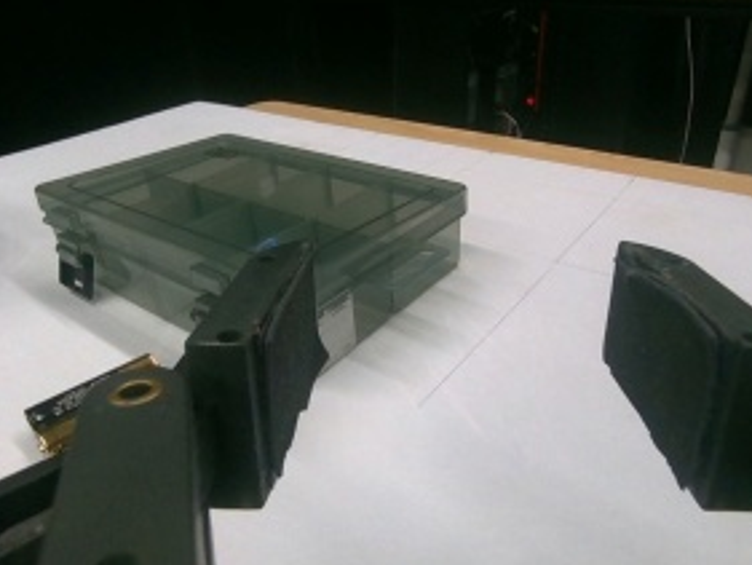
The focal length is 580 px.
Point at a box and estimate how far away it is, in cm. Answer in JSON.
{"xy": [151, 231], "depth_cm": 26.1}
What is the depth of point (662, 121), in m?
1.730
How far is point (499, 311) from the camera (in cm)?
28.7
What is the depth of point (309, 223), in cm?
28.7
